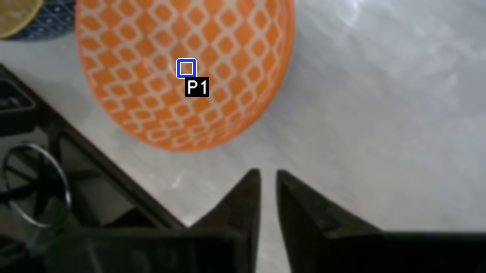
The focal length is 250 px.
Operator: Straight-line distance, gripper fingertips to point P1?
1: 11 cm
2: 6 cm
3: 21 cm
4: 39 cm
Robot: 1
